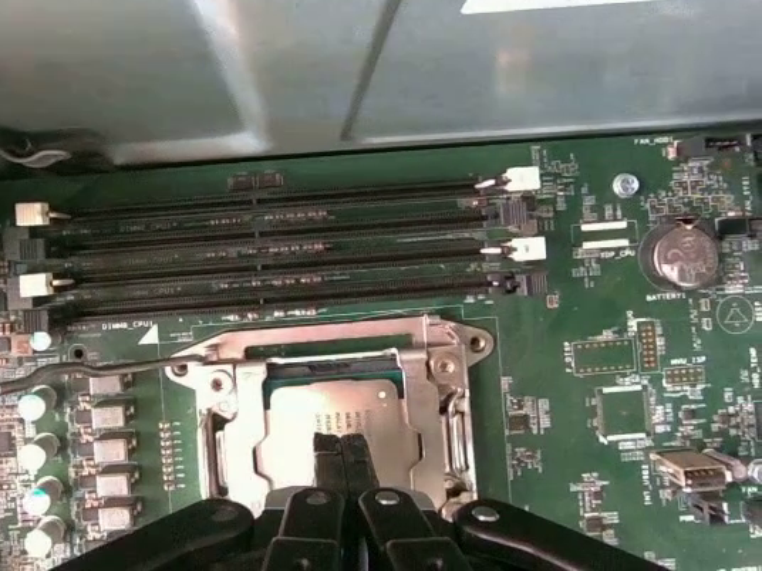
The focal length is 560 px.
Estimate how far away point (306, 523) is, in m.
0.098
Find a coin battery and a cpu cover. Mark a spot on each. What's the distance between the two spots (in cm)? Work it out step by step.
Coin battery: at (677, 254), depth ≈ 17.4 cm
Cpu cover: at (451, 378), depth ≈ 17.1 cm
Offset in the image plane ≈ 8.1 cm
Depth offset = 17.4 - 17.1 = 0.3 cm
Distance = sqrt(offset in the image plane^2 + depth offset^2) = sqrt(8.1^2 + 0.3^2) = 8.1 cm
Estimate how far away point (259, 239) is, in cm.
17.6
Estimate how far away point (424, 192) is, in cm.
17.6
